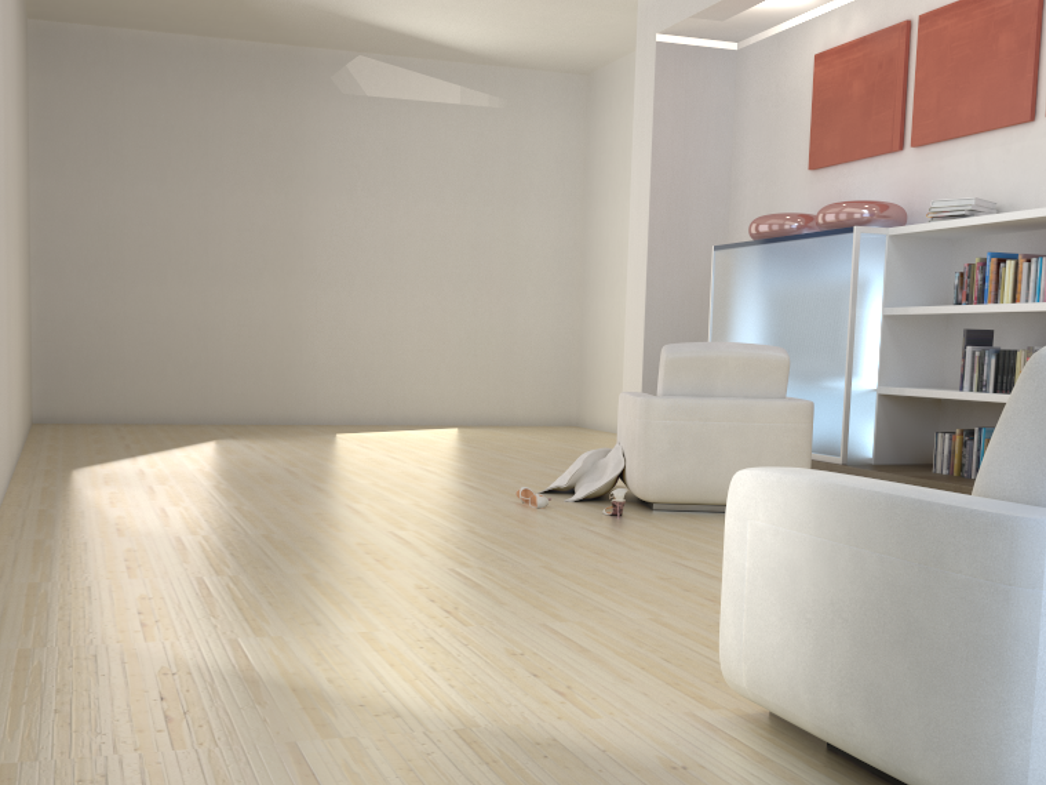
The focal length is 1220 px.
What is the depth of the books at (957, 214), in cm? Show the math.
Edges: (927, 215), (995, 213)
True span ≈ 38.5 cm
Span in pixels = √((995 - 927)² + (215 - 213)²) = 68 px
Depth = focal length · true span / span in pixels = 1220 · 38.5 / 68 = 690.7 cm
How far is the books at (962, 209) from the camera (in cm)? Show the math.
Edges: (928, 208), (997, 209)
True span ≈ 38.7 cm
Span in pixels = √((997 - 928)² + (209 - 208)²) = 69 px
Depth = focal length · true span / span in pixels = 1220 · 38.7 / 69 = 684.3 cm
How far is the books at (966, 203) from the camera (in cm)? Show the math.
Edges: (930, 203), (996, 203)
True span ≈ 37.0 cm
Span in pixels = 996 - 930 = 66 px
Depth = focal length · true span / span in pixels = 1220 · 37.0 / 66 = 683.9 cm
